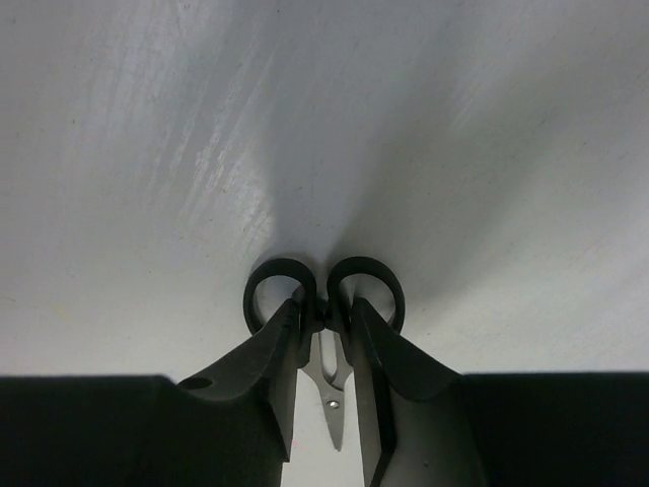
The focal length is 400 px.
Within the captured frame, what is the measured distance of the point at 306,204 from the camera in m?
0.120

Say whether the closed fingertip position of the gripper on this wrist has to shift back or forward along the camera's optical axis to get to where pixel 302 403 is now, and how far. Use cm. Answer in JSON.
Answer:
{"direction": "forward", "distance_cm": 2.3}

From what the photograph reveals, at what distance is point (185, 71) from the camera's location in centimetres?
10.1

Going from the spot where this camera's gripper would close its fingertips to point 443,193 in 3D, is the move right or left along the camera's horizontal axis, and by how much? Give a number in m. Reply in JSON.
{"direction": "right", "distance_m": 0.035}

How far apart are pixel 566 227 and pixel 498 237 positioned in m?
0.020

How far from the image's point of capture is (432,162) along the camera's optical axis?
0.111 metres

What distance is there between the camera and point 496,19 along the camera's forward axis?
0.091 meters

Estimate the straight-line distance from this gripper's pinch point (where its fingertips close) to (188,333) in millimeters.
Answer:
54

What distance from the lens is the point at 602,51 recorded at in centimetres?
9.4

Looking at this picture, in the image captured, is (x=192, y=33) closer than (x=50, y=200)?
Yes

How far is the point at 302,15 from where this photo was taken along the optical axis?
0.305ft

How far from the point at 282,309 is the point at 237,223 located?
31mm

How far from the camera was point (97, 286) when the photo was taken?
0.468 ft

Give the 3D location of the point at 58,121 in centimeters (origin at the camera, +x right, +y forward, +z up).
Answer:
(-7.6, 11.0, 3.5)

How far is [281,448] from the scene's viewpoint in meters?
0.098

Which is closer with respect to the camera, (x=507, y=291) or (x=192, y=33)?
(x=192, y=33)

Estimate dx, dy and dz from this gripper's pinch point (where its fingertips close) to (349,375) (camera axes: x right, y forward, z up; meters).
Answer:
(0.010, 0.011, -0.029)

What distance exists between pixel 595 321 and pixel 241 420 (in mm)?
136

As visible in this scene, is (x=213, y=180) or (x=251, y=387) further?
(x=213, y=180)

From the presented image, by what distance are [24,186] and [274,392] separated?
0.103 m

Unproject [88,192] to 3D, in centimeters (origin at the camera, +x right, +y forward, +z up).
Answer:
(-7.4, 12.2, 1.7)

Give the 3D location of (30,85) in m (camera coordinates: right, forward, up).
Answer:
(-0.080, 0.105, 0.043)

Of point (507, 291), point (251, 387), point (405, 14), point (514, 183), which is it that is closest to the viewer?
point (251, 387)

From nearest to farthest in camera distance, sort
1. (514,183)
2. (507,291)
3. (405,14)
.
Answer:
(405,14), (514,183), (507,291)

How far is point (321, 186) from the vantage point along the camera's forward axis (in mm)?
117

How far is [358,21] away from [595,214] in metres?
0.087

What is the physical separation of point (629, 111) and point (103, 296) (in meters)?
0.174
